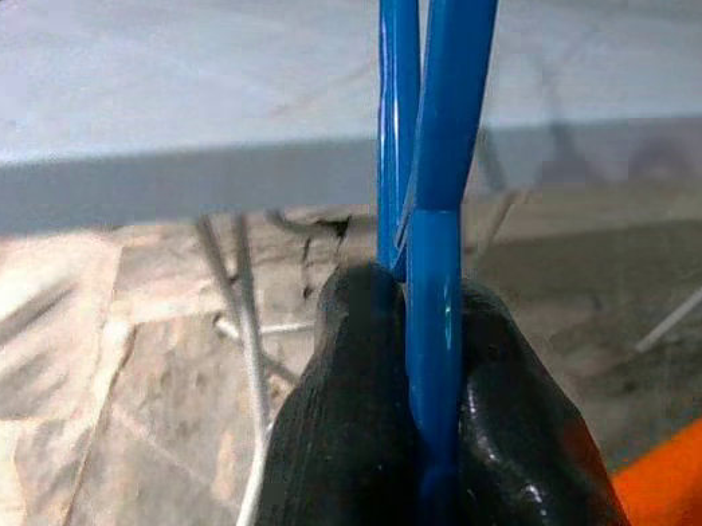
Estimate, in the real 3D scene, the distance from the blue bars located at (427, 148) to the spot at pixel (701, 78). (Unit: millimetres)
347 mm

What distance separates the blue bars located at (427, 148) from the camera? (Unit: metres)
0.064 m

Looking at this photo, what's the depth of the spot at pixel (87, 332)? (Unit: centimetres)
125.2 cm

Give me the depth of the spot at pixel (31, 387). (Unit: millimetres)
1129 mm

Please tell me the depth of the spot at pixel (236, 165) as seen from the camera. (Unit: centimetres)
26.9 cm

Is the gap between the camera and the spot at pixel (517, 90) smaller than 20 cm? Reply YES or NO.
NO

